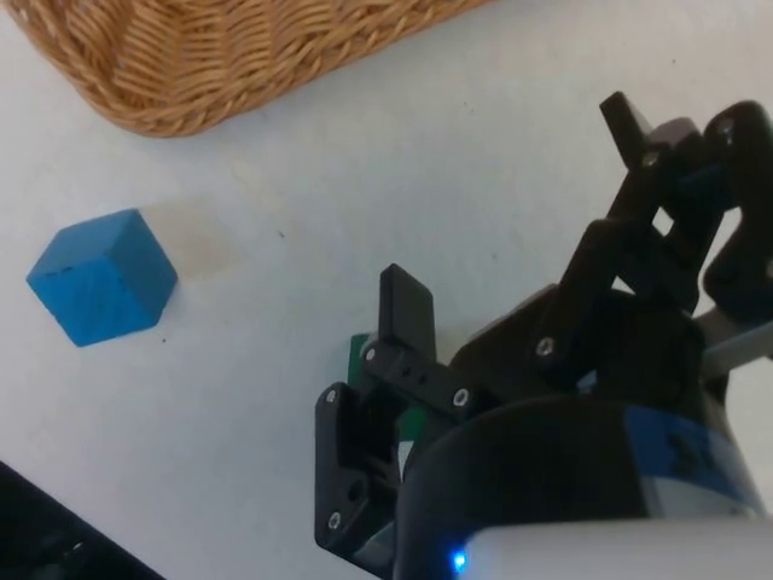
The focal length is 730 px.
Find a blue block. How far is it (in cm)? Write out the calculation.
Location: (103, 277)
Endpoints: (52, 312), (159, 245)
Span in pixels = √((159 - 52)² + (312 - 245)²) = 126 px
Physical span ≈ 6.7 cm
Depth = focal length · physical span / span in pixels = 730 · 6.7 / 126 = 38.8 cm
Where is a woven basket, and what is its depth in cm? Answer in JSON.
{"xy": [167, 67], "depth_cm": 32.7}
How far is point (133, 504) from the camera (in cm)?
56.0
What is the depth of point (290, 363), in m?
0.47
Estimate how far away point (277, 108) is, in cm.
37.4
